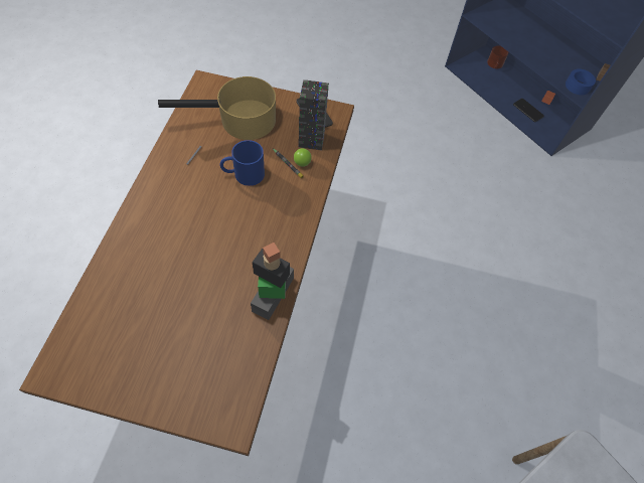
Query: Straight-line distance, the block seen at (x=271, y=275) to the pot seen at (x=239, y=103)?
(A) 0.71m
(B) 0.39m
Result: (A)
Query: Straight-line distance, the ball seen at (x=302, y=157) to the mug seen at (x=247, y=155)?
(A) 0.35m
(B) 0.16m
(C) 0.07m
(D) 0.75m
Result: (B)
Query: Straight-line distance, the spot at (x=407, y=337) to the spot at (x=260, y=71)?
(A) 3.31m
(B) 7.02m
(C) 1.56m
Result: (C)
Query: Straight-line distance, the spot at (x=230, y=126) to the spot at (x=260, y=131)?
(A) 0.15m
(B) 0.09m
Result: (B)
